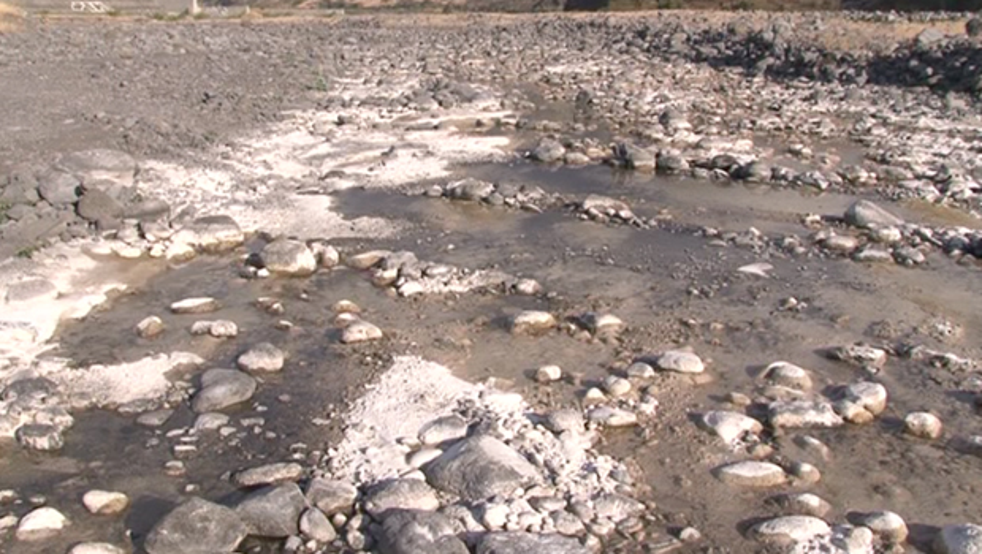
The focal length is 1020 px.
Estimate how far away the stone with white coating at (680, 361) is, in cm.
642.6
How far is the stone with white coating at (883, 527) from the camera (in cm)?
476.2
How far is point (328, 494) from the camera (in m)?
4.906
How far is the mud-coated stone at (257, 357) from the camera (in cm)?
646.5
